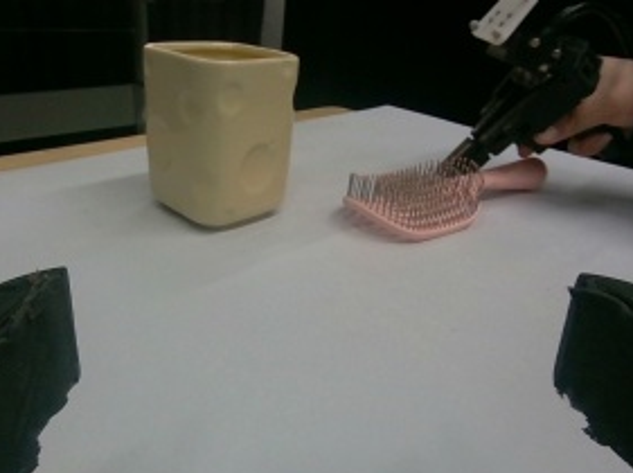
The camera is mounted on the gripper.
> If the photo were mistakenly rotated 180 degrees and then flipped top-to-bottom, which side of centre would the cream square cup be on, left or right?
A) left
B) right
B
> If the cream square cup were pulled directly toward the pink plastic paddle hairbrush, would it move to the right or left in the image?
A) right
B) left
A
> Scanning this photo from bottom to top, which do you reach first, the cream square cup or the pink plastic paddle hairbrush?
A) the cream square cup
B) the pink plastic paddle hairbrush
B
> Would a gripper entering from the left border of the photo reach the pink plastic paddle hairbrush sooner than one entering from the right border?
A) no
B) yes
A
